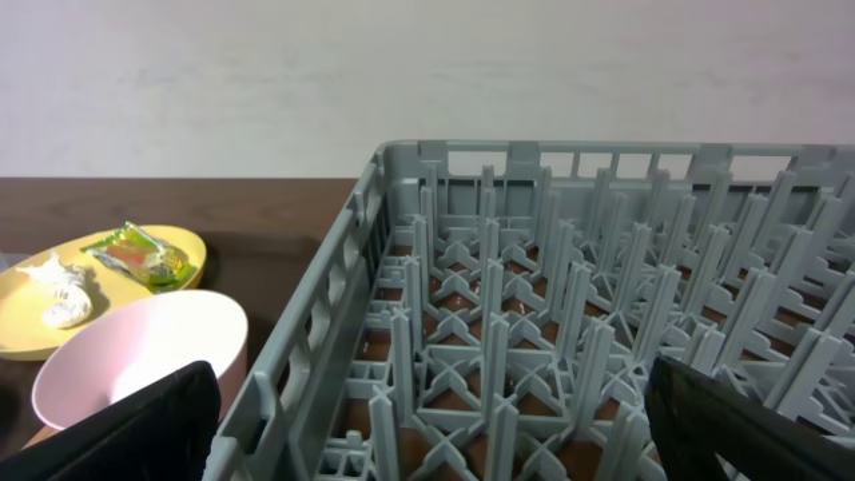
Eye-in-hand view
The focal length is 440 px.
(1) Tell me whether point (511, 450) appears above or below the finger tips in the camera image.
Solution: Below.
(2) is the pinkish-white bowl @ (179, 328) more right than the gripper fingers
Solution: No.
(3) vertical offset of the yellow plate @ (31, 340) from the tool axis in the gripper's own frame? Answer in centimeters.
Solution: 15 centimeters down.
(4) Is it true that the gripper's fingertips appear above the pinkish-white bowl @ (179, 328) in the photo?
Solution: No.
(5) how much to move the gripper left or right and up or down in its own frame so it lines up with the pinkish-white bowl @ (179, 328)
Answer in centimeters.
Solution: 18 centimeters to the left and 12 centimeters down.
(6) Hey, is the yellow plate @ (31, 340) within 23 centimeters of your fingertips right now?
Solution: No.
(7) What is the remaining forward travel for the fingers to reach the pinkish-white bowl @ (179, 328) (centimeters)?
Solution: 19 centimeters.
